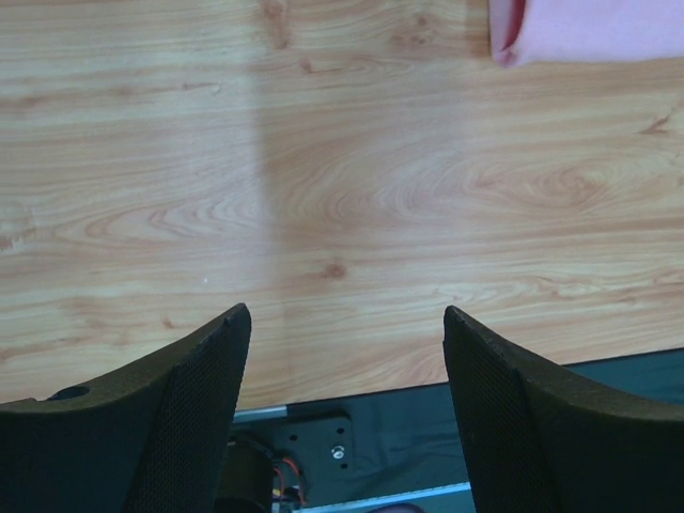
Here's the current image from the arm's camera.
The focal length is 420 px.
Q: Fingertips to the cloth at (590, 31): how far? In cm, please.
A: 23.6 centimeters, roughly.
